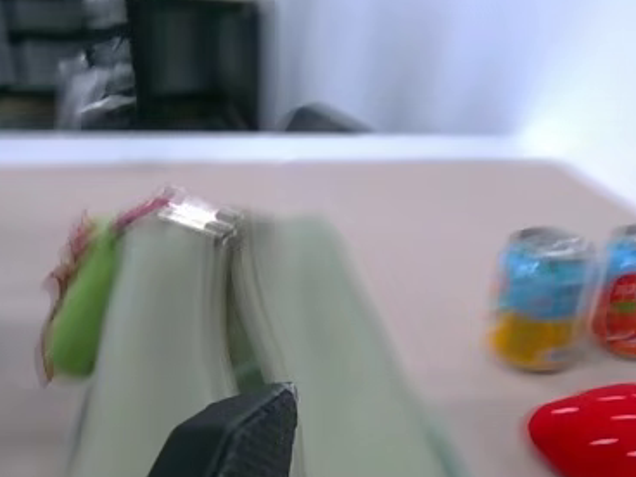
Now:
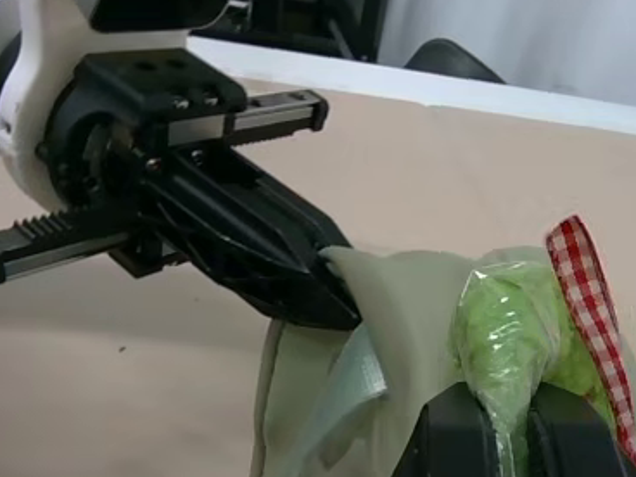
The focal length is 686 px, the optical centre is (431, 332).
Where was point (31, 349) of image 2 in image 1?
out of view
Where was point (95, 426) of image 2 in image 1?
out of view
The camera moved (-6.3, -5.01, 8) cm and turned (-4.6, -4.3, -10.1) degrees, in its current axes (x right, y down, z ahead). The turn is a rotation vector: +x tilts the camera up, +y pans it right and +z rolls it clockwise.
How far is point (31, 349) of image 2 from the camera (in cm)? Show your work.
Same point in image 1: out of view, so can't triangulate
Depth ≈ 32.0 cm
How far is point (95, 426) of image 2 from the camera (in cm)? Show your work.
Same point in image 1: out of view, so can't triangulate
Depth ≈ 29.5 cm
